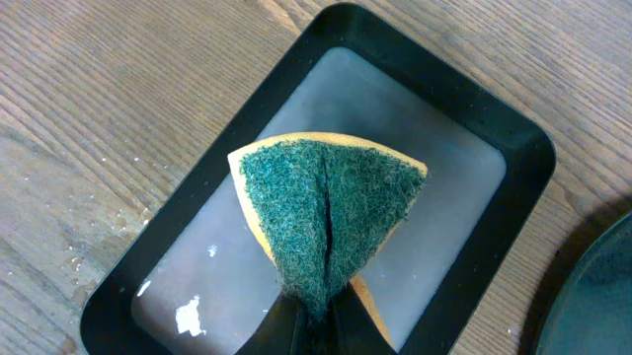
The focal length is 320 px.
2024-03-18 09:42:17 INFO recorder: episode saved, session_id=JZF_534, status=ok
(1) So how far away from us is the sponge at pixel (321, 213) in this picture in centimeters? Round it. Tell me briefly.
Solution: It's roughly 9 centimeters from the lens.
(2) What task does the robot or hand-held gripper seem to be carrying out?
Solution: It seems to be picking up a sponge from a black tray or putting it down there.
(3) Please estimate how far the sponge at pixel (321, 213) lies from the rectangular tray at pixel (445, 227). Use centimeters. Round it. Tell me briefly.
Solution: ~18 centimeters
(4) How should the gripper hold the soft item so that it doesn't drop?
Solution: Pinch it firmly near the middle
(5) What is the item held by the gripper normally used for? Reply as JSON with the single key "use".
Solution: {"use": "scrubbing and cleaning"}
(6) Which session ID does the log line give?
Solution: The session ID in the log line is JZF_534.
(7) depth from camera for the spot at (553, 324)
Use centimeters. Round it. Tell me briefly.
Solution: About 22 centimeters from the camera.
